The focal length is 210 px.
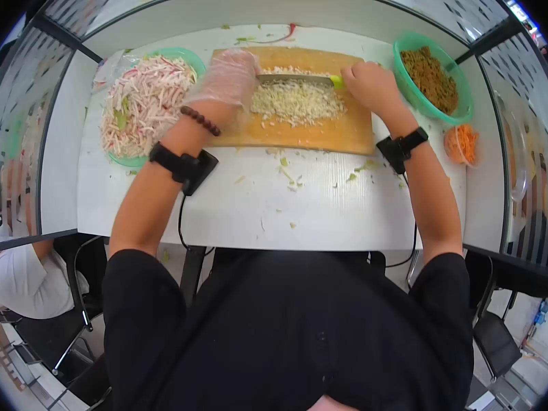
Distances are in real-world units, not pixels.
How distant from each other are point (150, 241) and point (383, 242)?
0.402 meters

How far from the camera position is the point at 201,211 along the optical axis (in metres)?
0.370

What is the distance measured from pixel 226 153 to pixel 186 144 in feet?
0.438

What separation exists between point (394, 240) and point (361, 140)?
8.13 inches

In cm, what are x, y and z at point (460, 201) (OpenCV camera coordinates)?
(45.0, -1.8, 35.8)

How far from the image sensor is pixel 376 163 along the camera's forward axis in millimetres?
362

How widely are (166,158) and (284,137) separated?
0.198 meters

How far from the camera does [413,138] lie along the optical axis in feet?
0.827

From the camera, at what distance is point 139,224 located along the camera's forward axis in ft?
0.721

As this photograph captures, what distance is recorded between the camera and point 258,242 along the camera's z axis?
1.216 feet

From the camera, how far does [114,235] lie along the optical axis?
0.724 feet

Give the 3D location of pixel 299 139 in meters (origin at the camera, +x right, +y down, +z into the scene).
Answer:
(0.043, -0.112, 0.343)

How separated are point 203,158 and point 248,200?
4.46 inches

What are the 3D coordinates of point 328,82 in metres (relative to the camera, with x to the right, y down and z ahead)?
(0.095, -0.219, 0.319)

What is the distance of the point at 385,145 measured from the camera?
326 millimetres

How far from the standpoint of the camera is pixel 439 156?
0.362 meters

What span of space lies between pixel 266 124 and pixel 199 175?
14.2 centimetres

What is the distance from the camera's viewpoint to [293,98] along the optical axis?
0.323 meters
